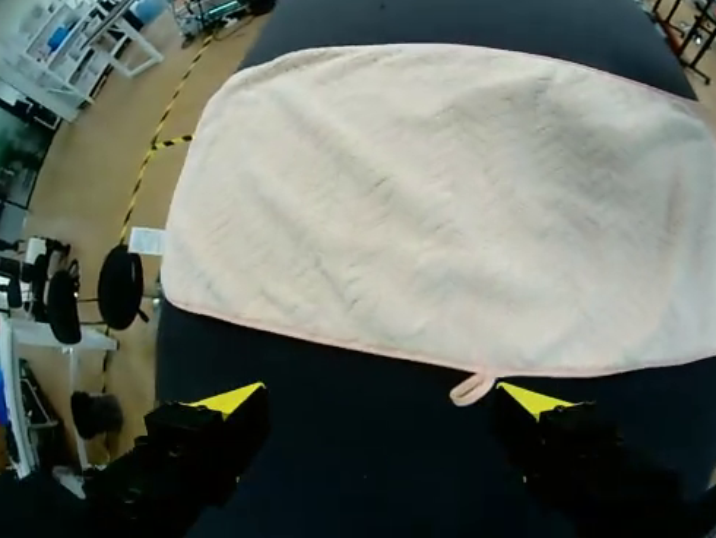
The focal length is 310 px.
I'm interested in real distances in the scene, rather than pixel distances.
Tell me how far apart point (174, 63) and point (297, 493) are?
2.696m

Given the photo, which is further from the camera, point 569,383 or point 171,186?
point 171,186

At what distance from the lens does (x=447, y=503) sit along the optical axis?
0.640ft

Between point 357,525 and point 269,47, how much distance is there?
579mm

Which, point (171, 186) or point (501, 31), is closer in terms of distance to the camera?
point (501, 31)

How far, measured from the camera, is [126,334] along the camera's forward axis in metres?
1.281

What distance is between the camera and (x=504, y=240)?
0.738 feet

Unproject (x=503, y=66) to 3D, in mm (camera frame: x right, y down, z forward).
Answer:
(153, -220, 254)

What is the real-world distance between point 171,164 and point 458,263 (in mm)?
1716

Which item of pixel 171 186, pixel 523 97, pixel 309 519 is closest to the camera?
pixel 309 519

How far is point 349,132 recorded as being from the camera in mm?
277

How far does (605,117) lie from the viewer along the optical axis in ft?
0.711

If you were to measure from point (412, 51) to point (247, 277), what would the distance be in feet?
0.981

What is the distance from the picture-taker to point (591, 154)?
217mm

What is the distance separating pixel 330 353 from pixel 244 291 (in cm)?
9.8

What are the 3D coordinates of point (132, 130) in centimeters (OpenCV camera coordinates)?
(-166.2, -100.1, 164.5)

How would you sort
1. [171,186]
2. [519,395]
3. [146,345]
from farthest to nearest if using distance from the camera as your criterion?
[171,186] → [146,345] → [519,395]

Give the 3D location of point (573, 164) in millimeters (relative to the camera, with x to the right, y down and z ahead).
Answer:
(194, -96, 220)

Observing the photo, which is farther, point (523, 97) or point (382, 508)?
point (523, 97)

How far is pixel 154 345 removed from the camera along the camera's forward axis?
121.6 cm

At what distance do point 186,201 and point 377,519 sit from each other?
1.253ft

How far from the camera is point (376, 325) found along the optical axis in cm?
23.7

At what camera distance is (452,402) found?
21.4 cm
